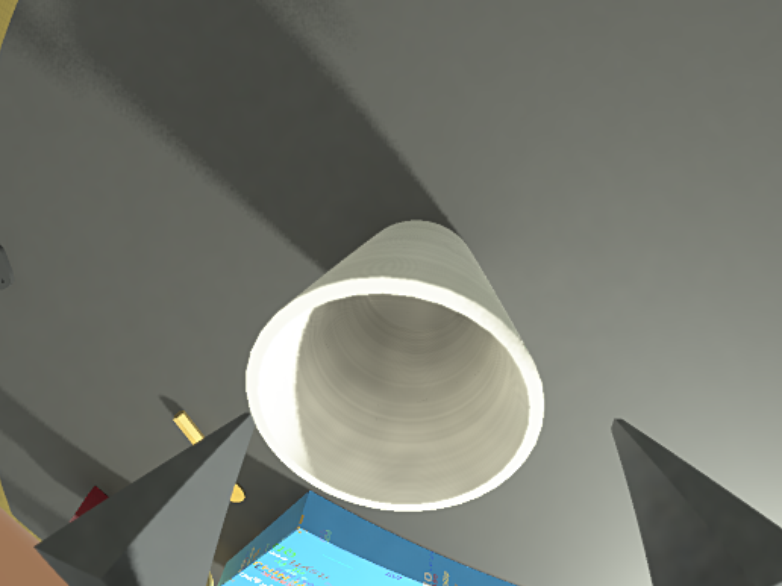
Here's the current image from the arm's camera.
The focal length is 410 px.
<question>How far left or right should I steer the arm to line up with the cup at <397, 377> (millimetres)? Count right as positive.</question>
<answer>-12</answer>
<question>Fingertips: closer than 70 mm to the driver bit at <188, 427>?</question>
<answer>Nope.</answer>
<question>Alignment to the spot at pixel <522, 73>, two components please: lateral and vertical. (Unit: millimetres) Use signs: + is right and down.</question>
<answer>29, -92</answer>
